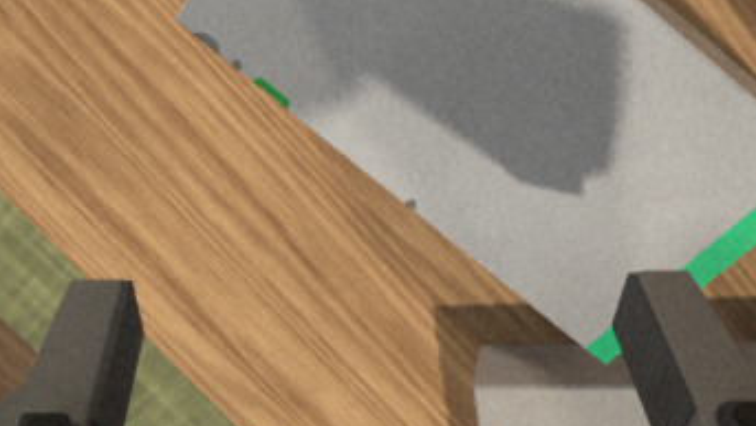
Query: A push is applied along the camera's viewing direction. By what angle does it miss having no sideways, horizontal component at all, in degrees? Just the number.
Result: 26
